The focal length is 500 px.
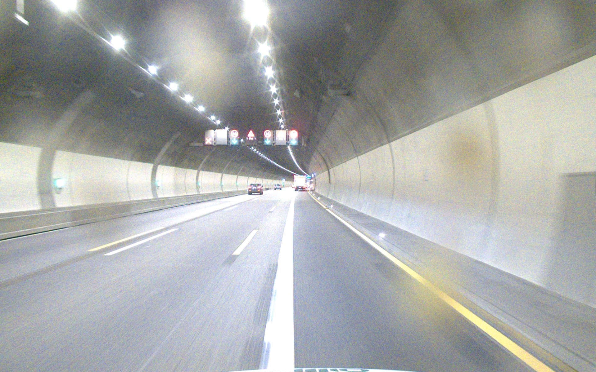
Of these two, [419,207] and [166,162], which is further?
[166,162]

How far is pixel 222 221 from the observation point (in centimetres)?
1977

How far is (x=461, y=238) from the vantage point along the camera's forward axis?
1095 centimetres

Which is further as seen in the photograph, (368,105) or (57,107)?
(57,107)

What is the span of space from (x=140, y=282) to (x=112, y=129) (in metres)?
27.1

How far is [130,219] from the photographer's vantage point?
2025cm

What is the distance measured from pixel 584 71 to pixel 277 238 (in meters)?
9.14

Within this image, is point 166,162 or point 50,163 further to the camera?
point 166,162

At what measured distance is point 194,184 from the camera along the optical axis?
209ft

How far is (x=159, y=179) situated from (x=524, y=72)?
43260 mm

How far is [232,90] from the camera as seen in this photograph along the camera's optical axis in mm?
37601

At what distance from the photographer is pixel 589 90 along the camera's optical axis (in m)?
6.53

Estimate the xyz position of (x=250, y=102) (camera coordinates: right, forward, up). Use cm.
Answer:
(-453, 4285, 655)

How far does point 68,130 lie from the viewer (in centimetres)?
2698

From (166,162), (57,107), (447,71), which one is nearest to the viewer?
(447,71)

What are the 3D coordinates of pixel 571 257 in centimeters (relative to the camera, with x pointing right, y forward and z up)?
(361, 672, -95)

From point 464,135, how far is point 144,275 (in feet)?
24.2

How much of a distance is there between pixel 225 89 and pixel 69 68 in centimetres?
1538

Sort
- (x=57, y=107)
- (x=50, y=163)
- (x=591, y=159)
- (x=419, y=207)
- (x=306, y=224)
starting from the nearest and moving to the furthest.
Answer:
(x=591, y=159), (x=419, y=207), (x=306, y=224), (x=57, y=107), (x=50, y=163)

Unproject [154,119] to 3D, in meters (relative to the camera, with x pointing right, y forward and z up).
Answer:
(-11.04, 37.18, 4.49)

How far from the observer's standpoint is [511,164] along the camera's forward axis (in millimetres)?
9008

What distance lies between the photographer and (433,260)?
31.9 feet

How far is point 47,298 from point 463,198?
28.2 feet
